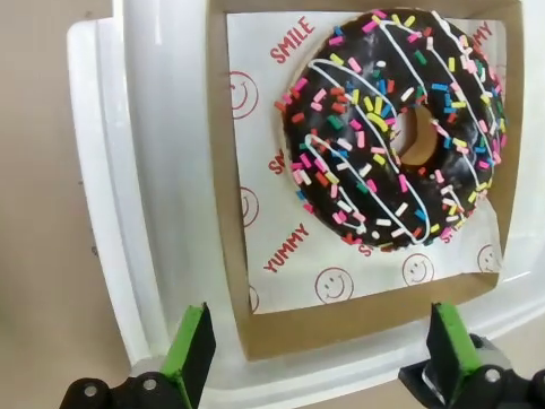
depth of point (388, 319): 173 millimeters
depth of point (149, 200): 152 millimeters
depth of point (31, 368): 167 millimeters
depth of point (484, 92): 139 millimeters
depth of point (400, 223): 145 millimeters
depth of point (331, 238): 174 millimeters
